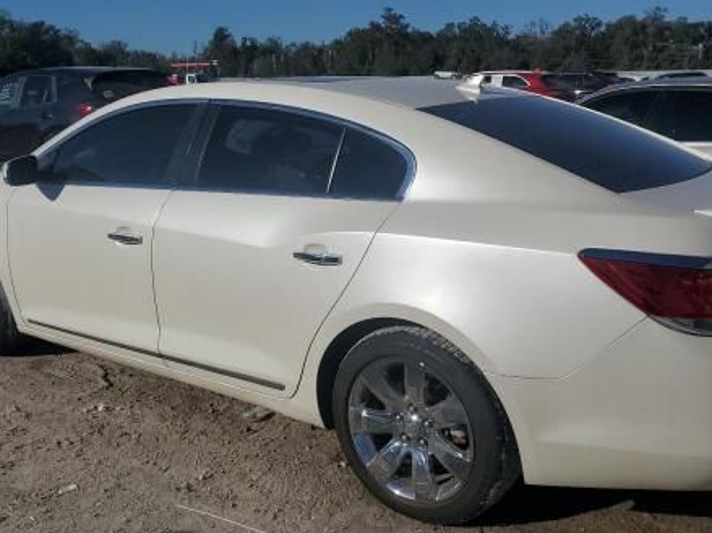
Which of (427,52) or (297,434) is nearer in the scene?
(297,434)

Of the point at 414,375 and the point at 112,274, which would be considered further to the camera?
the point at 112,274

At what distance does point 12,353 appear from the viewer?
5068 millimetres

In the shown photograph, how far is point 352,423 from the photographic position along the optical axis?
334cm

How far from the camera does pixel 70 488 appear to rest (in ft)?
11.8

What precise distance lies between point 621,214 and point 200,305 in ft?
5.73

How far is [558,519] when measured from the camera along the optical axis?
332 centimetres

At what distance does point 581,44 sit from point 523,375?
63.8 meters

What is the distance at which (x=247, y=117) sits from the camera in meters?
3.84

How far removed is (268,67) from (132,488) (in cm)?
838

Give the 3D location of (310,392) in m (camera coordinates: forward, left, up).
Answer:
(3.46, 0.17, -0.48)

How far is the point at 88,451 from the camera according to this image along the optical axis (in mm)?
3938

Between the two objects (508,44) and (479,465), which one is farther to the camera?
(508,44)

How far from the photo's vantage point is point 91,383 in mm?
4704

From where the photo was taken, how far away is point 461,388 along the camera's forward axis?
117 inches

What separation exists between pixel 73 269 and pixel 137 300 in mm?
460

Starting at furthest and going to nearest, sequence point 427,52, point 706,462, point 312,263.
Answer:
1. point 427,52
2. point 312,263
3. point 706,462

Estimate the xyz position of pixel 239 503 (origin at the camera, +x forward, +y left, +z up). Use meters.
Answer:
(3.47, 0.45, -0.91)

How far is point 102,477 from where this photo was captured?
369cm

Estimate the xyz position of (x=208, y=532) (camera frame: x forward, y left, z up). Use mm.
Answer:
(3248, 531, -957)

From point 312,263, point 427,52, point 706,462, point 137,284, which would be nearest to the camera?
point 706,462

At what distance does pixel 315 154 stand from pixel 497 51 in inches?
2187

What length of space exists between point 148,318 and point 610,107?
5.13 m
